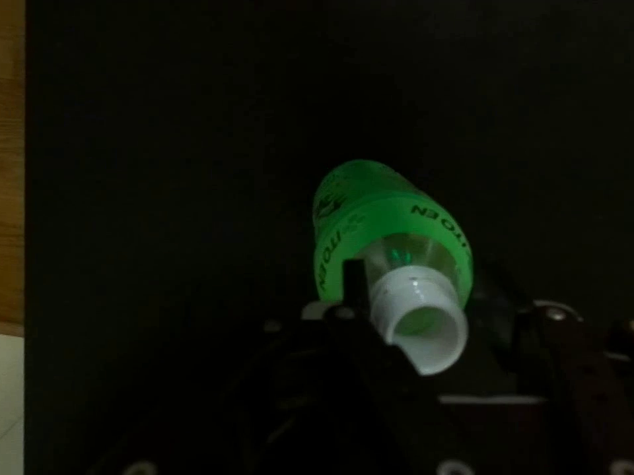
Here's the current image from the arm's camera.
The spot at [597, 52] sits 31.3cm from the camera.
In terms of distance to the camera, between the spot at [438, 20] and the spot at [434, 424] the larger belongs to the spot at [438, 20].
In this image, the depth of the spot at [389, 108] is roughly 32.5cm.
